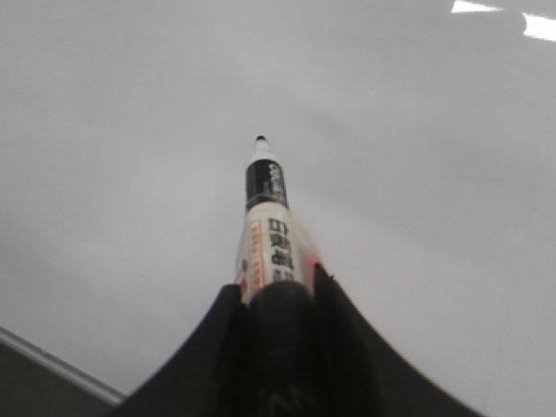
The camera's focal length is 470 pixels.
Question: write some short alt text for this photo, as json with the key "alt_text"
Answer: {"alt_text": "a whiteboard marker with a black tip held in a dark gripper over a pale, smooth surface"}

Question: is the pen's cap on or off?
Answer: it's off, since the dark writing tip is showing.

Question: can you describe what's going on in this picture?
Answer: a dark gripper is holding a black and white marker with its tip pointing away from the camera. behind it is a plain, pale grey surface with a couple of bright reflections near the top right and a metallic-looking edge at the bottom left. the picture is a bit blurry.

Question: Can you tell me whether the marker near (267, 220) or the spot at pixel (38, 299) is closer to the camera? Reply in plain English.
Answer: The marker near (267, 220) is nearer.

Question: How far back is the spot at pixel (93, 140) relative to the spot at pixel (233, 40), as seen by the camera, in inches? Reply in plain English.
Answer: Close to 2.8 in.

